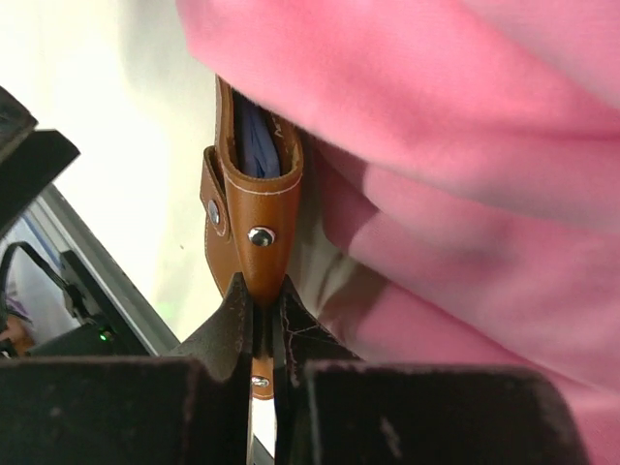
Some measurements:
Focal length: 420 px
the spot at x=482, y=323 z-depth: 4.0 inches
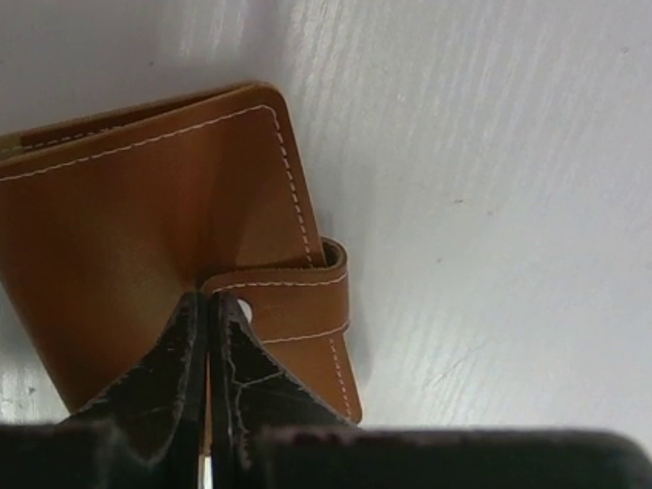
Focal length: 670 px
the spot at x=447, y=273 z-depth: 7.2 inches
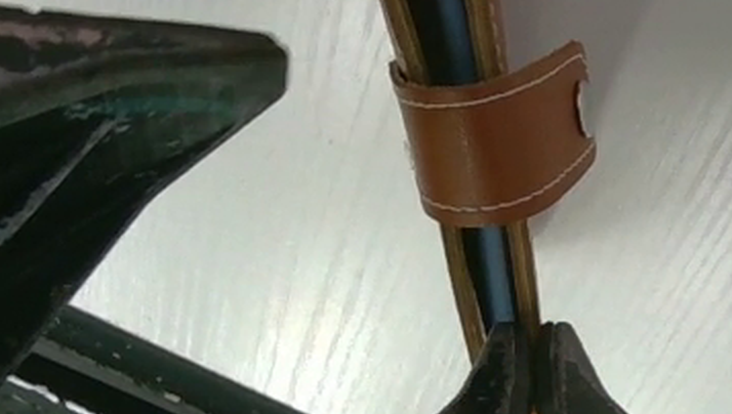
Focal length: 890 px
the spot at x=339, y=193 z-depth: 9.5 inches
